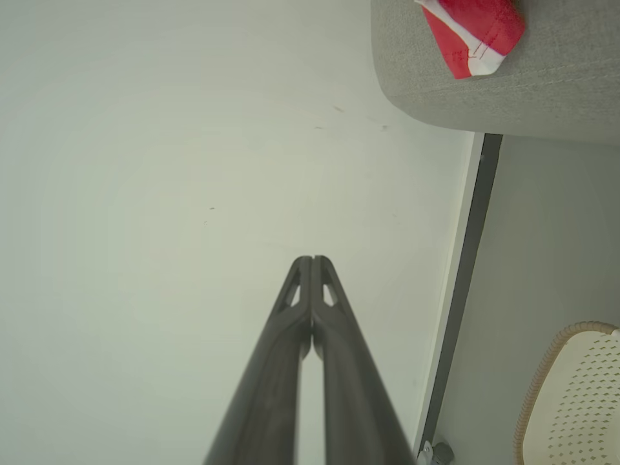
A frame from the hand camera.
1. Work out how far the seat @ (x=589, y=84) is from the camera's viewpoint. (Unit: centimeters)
Approx. 15.4 cm
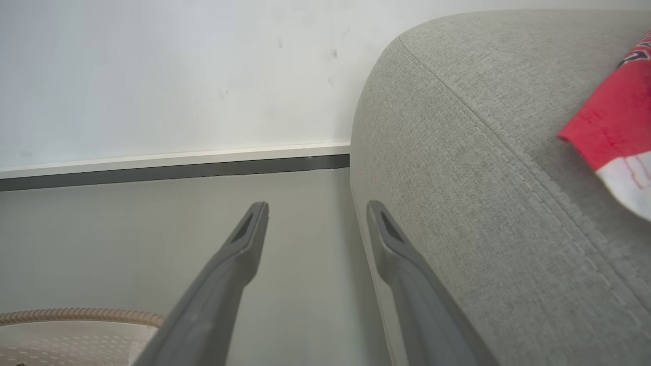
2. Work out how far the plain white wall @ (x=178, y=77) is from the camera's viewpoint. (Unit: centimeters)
Approx. 42.8 cm
